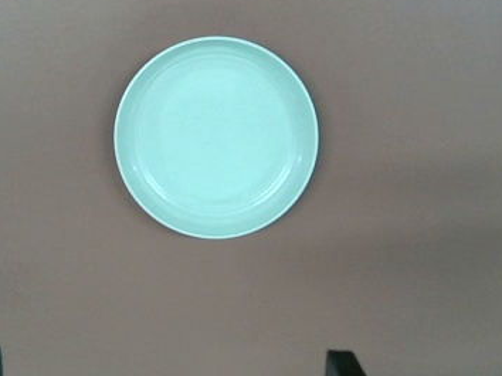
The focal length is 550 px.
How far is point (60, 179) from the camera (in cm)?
56.8
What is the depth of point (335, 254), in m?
0.579
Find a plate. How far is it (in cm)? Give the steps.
Pixel: (216, 131)
Opposite edges: (115, 137), (316, 137)
Span in the image = 316 - 115 = 201 px
Actual span ≈ 19.7 cm
Depth = focal length * actual span / span in the image = 550 * 19.7 / 201 = 53.9 cm
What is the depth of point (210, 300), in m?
0.591
